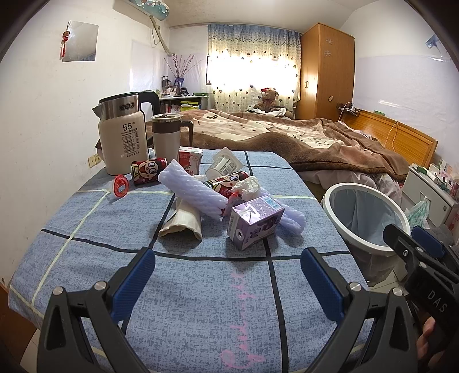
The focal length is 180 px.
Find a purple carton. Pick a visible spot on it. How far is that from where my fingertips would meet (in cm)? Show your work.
Where the fingertips would meet: pixel (226, 243), depth ≈ 13.1 cm
Purple carton: pixel (254, 219), depth ≈ 20.9 cm
Ahead = object depth - fingertip depth = 20.9 - 13.1 = 7.8 cm
Right of the fingertips ≈ 3.3 cm
Down from the fingertips ≈ -0.8 cm
Straight-line distance = √(ahead² + right² + down²) = √(7.8² + 3.3² + (-0.8)²) = 8.5 cm
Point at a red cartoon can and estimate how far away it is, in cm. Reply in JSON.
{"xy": [145, 171], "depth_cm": 35.5}
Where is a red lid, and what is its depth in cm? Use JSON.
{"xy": [120, 184], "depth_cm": 31.4}
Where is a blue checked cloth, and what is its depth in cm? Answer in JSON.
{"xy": [214, 307], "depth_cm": 15.9}
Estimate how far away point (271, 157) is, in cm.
54.3
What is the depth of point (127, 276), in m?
0.072
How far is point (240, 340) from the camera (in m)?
0.127
